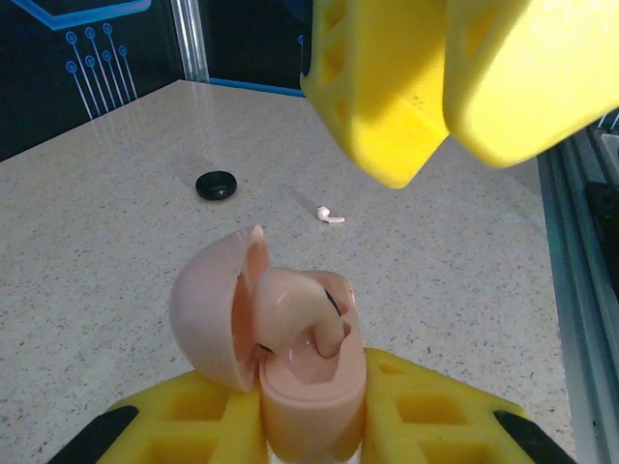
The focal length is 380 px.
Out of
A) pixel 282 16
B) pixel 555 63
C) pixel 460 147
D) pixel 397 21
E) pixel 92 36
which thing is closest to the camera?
pixel 555 63

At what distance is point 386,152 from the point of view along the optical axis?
3.08 inches

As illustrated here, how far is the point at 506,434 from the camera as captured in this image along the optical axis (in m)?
0.055

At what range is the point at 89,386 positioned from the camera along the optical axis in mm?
268

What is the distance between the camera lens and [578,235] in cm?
41.3

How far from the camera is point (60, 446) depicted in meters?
0.238

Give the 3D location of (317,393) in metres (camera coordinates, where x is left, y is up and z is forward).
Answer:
(-0.001, -0.027, 0.063)

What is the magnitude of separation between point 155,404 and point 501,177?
1.731ft

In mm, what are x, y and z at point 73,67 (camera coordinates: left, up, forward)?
(378, 264, 597)

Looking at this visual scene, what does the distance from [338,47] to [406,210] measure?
0.368 meters

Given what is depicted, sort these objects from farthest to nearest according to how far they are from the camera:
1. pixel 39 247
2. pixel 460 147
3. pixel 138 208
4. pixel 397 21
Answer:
pixel 460 147 → pixel 138 208 → pixel 39 247 → pixel 397 21

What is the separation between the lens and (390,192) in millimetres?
468

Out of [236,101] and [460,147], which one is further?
[236,101]

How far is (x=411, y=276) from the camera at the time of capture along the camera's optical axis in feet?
1.166

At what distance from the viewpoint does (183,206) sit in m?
0.444

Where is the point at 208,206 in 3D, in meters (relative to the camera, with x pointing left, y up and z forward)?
(0.119, 0.030, 0.444)

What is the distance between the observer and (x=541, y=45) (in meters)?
0.048

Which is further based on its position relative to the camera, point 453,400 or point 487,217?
point 487,217

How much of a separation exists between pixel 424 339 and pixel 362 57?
0.268m

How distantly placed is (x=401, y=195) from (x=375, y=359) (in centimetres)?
40.3

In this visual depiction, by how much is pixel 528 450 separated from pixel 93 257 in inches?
16.00

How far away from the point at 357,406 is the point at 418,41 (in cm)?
7.7

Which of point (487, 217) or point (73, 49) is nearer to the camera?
point (487, 217)
